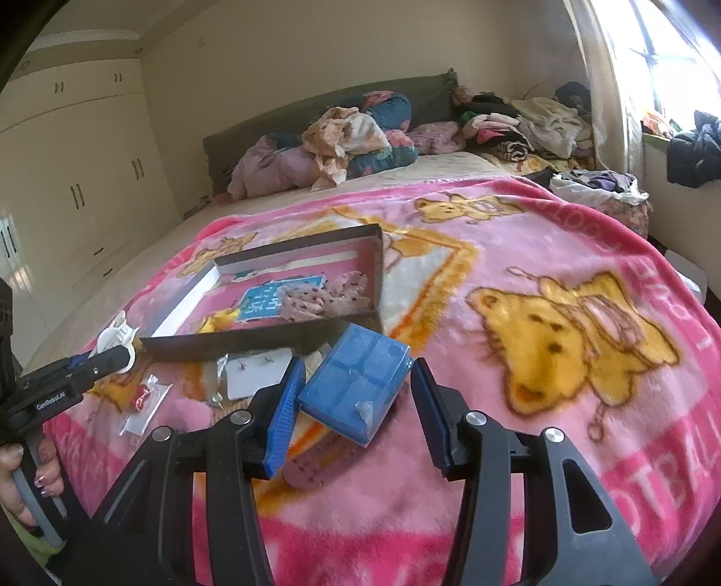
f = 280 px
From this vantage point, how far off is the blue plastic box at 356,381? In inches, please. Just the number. 4.0
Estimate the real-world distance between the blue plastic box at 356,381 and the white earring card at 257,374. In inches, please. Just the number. 5.9
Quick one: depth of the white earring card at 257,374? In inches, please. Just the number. 8.6
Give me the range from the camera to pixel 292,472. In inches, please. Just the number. 5.9
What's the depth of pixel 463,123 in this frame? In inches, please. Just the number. 55.4
